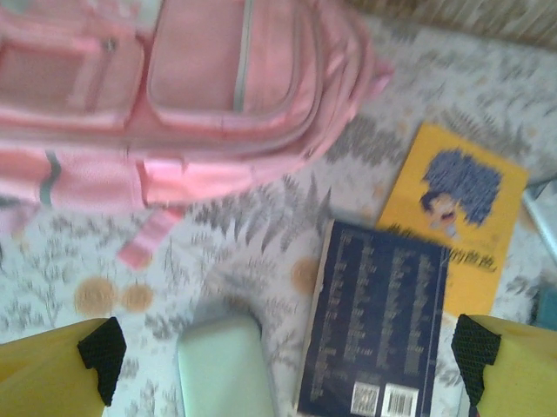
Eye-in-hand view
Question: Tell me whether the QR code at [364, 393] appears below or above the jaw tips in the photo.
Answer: In the photo, the QR code at [364, 393] is below the jaw tips.

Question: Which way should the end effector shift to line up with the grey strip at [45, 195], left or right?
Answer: left

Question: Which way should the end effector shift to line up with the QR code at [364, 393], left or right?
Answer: right

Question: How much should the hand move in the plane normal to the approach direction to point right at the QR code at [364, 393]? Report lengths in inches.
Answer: To line the gripper up with the QR code at [364, 393] in its own frame, it should move 3.0 inches to the right and 8.7 inches down.

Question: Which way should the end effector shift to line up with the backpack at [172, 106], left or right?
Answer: left

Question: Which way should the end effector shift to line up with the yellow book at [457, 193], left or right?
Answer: right

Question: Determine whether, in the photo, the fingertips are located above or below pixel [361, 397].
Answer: The fingertips appear above pixel [361, 397] in the photo.

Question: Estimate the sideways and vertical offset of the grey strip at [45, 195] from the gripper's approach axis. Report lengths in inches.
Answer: The alignment correction needed for the grey strip at [45, 195] in gripper coordinates is 8.6 inches to the left and 2.0 inches down.

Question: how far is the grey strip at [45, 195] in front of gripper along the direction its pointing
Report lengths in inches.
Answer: Estimated 8.3 inches.

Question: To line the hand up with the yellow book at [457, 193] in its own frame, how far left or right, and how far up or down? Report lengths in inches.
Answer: Shift 8.0 inches to the right and 3.3 inches down.

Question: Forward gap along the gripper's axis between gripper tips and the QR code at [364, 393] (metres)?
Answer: 0.139 metres in the pointing direction.

